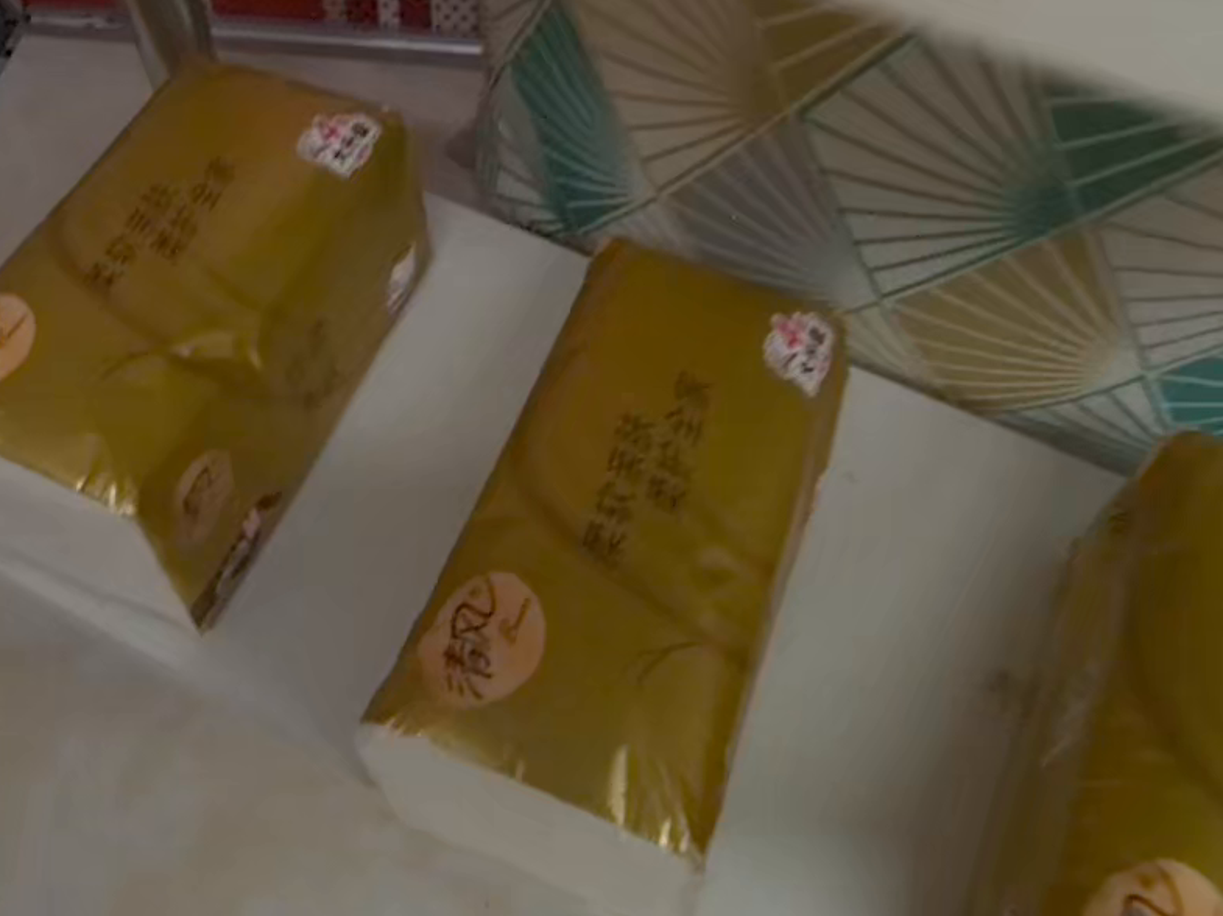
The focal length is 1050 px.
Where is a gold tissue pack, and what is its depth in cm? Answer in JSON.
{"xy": [122, 407], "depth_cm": 27.6}
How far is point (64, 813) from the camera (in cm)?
35.4
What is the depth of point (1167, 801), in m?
0.224
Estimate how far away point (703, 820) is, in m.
0.228
